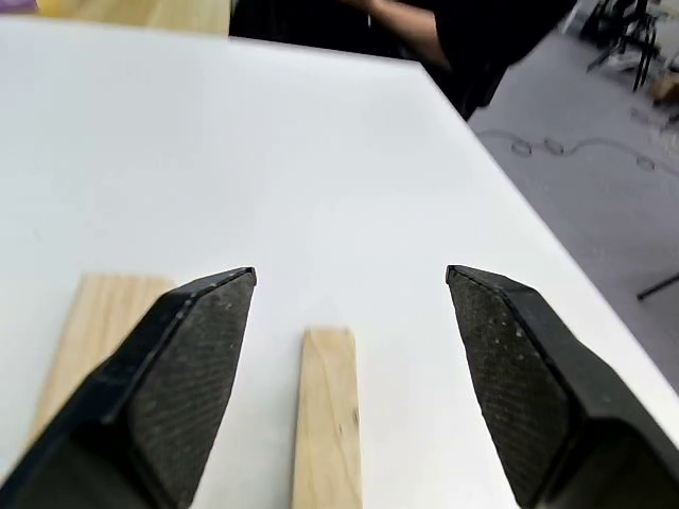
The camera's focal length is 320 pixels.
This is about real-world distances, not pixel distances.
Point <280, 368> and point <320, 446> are 37 millimeters apart.
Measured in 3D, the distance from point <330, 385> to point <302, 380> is 13 millimeters.
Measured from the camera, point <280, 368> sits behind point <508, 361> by 83 millimeters.
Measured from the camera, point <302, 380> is 147 millimeters away.
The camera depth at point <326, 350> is 160 millimeters.
